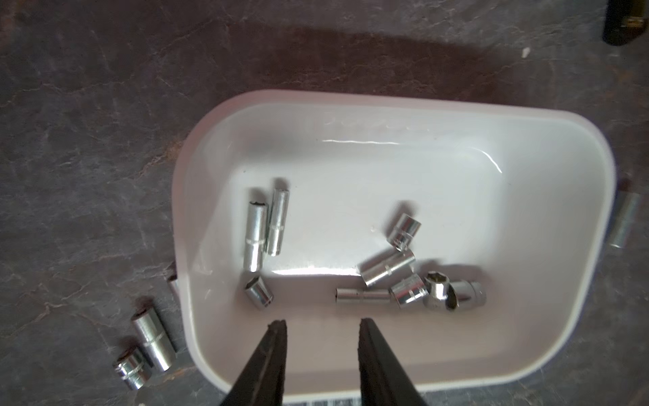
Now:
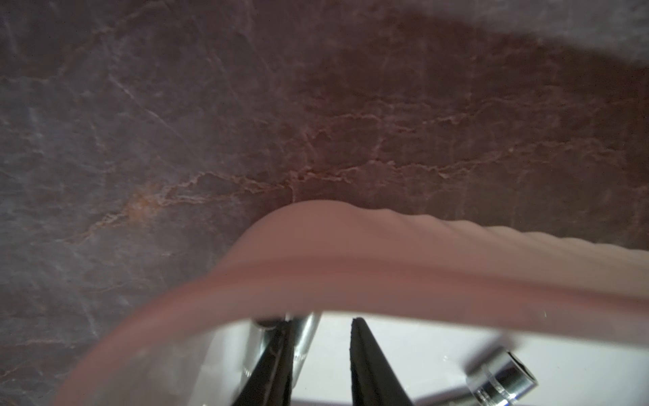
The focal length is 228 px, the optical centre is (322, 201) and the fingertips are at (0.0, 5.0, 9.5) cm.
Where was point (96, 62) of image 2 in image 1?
[150, 70]
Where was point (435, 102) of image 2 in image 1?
[328, 70]
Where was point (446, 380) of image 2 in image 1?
[377, 245]
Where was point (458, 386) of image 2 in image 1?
[386, 248]
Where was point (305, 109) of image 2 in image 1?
[262, 81]
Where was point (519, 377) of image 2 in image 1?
[413, 223]
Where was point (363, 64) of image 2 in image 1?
[288, 55]
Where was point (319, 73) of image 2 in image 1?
[267, 62]
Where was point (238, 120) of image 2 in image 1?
[226, 91]
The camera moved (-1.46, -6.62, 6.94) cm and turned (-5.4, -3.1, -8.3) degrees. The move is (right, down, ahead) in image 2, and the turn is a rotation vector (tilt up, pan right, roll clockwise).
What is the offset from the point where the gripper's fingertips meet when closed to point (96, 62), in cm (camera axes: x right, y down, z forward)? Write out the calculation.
Match in image 1: (150, 70)
Lens distortion: small
With the camera's turn undone = (150, 70) rotated by (5.4, 3.1, 8.3) degrees = (181, 21)
Disparity in x = 181 − 96 = 85 px
Pixels from centre = 181 − 322 = -141 px
Depth = (focal length × move right − pixels from centre × move ahead) ÷ disparity = (228 × (-1.46) − (-141) × 6.94) ÷ 85 = (-332.88 − (-978.54)) ÷ 85 = 645.66 ÷ 85 = 7.6 cm
Right of the camera ≈ -7.6 cm
Down from the camera ≈ -4.4 cm
From the fingertips = (right, down, depth) − fingertips = (-7.6, -4.4, 7.6) − (0.0, 5.0, 9.5) = (-7.6, -9.4, -1.9) cm
Between the fingers? no
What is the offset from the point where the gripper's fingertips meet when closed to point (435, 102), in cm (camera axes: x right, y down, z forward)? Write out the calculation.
Match in image 1: (328, 70)
Lens distortion: small
With the camera's turn undone = (328, 70) rotated by (5.4, 3.1, 8.3) degrees = (363, 42)
Disparity in x = 363 − 435 = -72 px
Pixels from centre = 363 − 322 = 41 px
Depth = (focal length × move right − pixels from centre × move ahead) ÷ disparity = (228 × (-1.46) − 41 × 6.94) ÷ (-72) = (-332.88 − 284.54) ÷ (-72) = -617.42 ÷ (-72) = 8.6 cm
Right of the camera ≈ 4.3 cm
Down from the camera ≈ -3.5 cm
From the fingertips = (right, down, depth) − fingertips = (4.3, -3.5, 8.6) − (0.0, 5.0, 9.5) = (4.3, -8.5, -0.9) cm
Between the fingers? no
